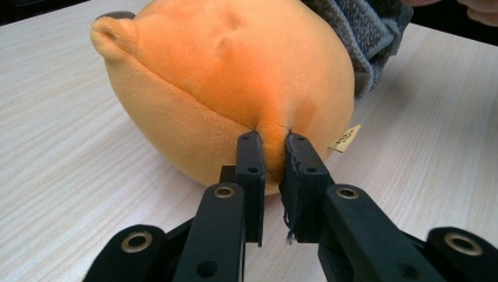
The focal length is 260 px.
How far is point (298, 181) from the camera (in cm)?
7.7
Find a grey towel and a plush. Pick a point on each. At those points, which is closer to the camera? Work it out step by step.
Grey towel: at (369, 21), depth ≈ 16.2 cm
Plush: at (229, 67), depth ≈ 11.4 cm
Compare the depths: 11.4 < 16.2
Closer: plush
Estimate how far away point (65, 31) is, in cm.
30.7
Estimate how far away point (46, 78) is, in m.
0.242
